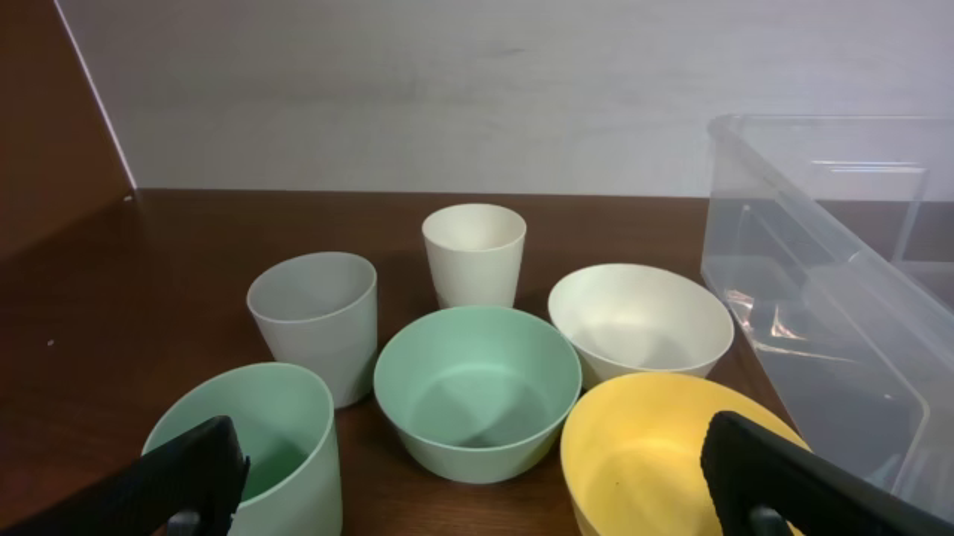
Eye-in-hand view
Question: Turning the image 90 degrees clockwise, in which half would the yellow bowl at x=637, y=423 land, bottom or top?
Answer: bottom

Question: If each half of the frame held a separate inventory, which half's inventory, left or right, would be missing the container at x=829, y=252?
Answer: left

Question: Would nudging the camera leftward bring the container at x=829, y=252 closer to the middle of the view?
Answer: no

